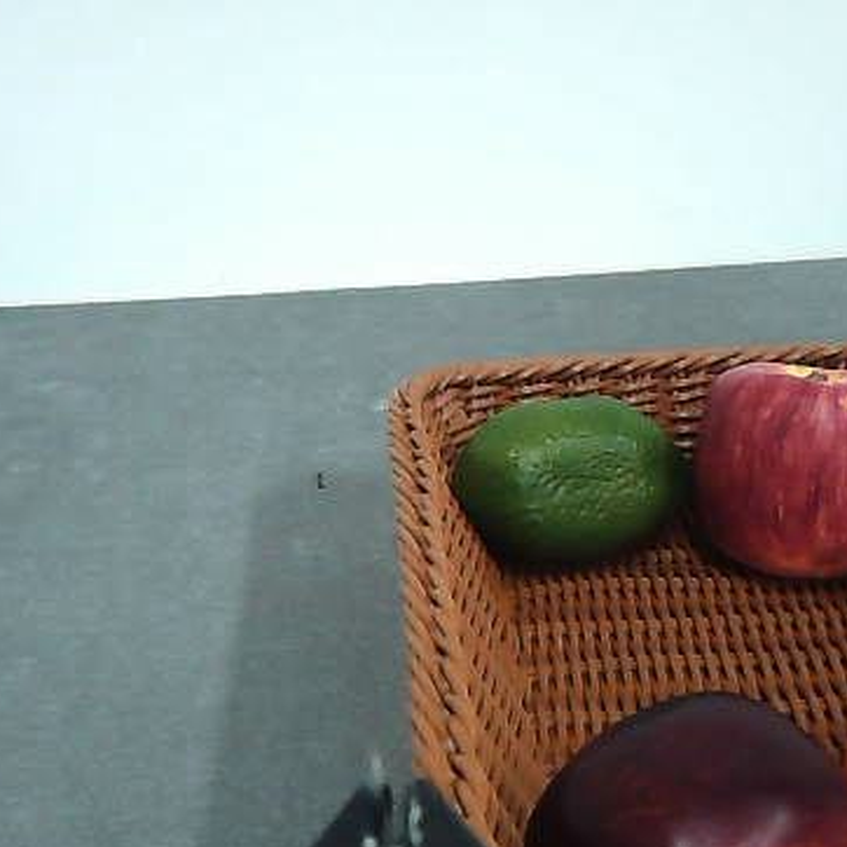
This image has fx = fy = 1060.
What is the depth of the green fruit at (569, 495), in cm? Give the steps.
Actual size: about 5.6 cm
Edge pixels: (569, 398), (569, 560)
Size in the image = 560 - 398 = 162 px
Depth = focal length * actual size / size in the image = 1060 * 5.6 / 162 = 36.6 cm
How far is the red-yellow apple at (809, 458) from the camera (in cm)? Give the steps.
Actual size: about 6.7 cm
Edge pixels: (803, 577), (814, 369)
Size in the image = sqrt((814 - 803)^2 + (577 - 369)^2) = 208 px
Depth = focal length * actual size / size in the image = 1060 * 6.7 / 208 = 34.1 cm
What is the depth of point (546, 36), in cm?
65.6
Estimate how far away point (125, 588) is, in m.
0.409
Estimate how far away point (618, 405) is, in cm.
37.5
